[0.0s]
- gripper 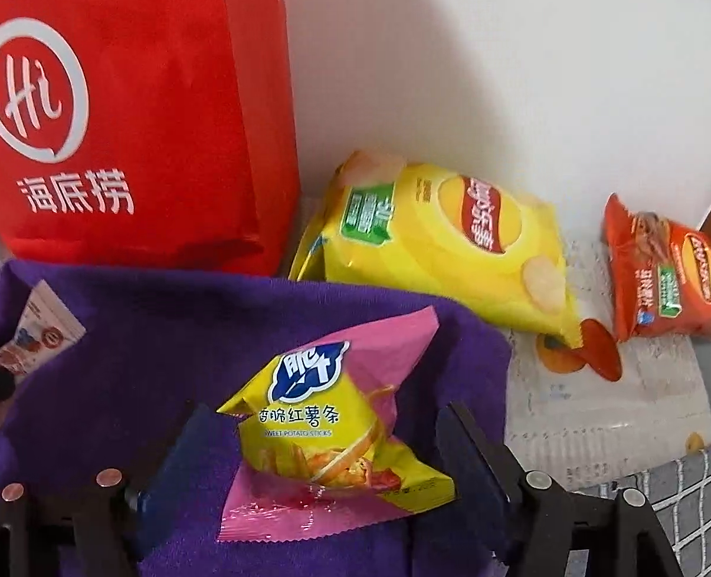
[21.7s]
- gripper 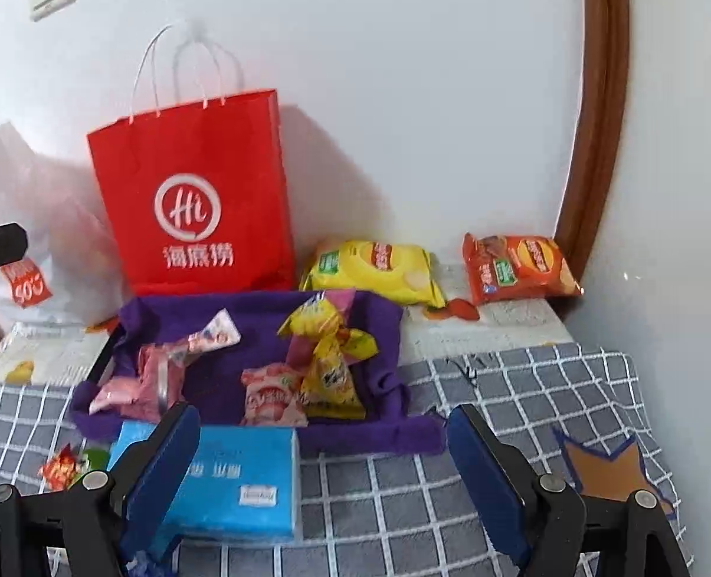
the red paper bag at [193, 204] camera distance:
381 mm
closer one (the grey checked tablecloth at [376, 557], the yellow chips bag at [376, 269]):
the grey checked tablecloth
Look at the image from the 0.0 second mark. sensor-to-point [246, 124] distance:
127 mm
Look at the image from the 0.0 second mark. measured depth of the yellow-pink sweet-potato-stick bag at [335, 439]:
112 mm
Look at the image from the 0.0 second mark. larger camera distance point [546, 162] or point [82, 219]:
point [546, 162]
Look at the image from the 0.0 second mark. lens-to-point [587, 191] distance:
264 mm
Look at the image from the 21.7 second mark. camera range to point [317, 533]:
240 mm
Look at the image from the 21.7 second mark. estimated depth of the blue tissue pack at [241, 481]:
220 mm
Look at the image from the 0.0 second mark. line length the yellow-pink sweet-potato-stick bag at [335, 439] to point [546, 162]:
260 mm
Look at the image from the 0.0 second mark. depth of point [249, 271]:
192 mm
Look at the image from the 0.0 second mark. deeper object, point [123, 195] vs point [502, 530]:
point [123, 195]
